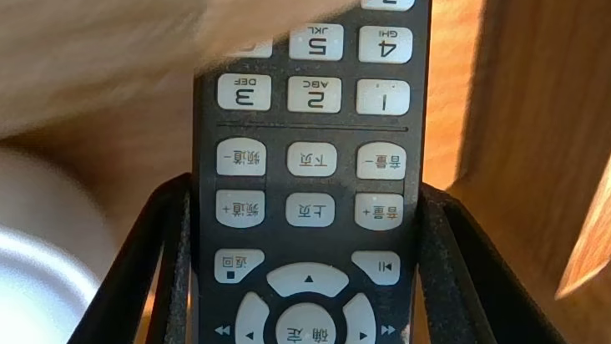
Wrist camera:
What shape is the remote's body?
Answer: Rectangular
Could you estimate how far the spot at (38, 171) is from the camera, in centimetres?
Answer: Somewhere near 15.6 cm.
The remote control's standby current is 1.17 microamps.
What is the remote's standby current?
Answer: 1.17 microamps
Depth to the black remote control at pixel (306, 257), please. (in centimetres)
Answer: I'd estimate 10.5 cm.
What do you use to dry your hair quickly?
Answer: A hair dryer
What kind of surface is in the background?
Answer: The background is a brown, wood-like surface.
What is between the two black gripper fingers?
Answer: A black remote control
